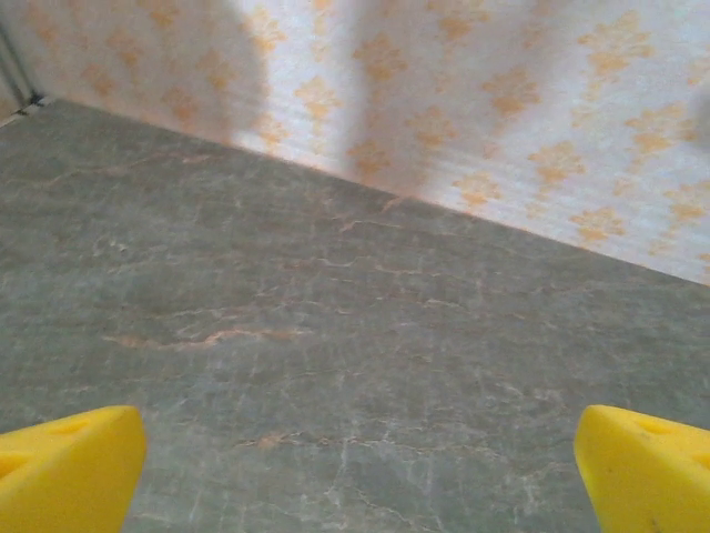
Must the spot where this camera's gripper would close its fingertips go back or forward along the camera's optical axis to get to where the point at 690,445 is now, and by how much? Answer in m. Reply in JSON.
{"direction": "back", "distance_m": 0.021}

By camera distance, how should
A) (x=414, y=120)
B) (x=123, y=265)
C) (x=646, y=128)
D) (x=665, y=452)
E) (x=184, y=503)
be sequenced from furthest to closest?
(x=414, y=120)
(x=123, y=265)
(x=646, y=128)
(x=184, y=503)
(x=665, y=452)

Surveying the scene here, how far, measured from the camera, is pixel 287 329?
41.8 centimetres

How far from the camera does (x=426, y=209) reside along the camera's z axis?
553 mm

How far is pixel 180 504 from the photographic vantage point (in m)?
0.313

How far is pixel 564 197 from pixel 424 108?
19.0 centimetres

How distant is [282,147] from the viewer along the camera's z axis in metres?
0.593

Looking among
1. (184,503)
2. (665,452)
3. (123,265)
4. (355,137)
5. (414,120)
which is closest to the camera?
(665,452)

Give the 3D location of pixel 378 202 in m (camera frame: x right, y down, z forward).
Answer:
(0.025, -0.077, 0.554)

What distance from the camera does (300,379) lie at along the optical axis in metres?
0.386

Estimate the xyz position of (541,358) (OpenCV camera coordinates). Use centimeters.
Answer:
(17.7, 9.2, 41.9)

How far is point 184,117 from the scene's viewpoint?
62.0 cm

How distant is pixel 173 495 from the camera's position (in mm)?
316

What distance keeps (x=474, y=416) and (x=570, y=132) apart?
0.986ft

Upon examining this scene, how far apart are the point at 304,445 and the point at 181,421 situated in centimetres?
10.3

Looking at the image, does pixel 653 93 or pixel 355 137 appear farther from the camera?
pixel 355 137

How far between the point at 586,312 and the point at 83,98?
2.519 ft

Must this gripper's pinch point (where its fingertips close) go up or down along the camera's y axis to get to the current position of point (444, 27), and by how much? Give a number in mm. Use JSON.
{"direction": "up", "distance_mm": 265}

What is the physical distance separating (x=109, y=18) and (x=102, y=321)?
0.407 metres

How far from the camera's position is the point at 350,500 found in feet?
1.061

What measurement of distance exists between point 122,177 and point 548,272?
535mm

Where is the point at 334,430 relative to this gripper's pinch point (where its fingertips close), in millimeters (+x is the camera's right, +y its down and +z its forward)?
(-21, 103, 264)

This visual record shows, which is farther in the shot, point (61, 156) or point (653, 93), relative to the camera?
point (61, 156)

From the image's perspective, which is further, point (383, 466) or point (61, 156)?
point (61, 156)

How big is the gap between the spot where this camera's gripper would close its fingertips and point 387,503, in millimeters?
274

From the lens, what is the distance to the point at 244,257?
47.5cm

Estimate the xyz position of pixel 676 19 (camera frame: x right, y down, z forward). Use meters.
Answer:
(0.260, -0.200, 0.354)
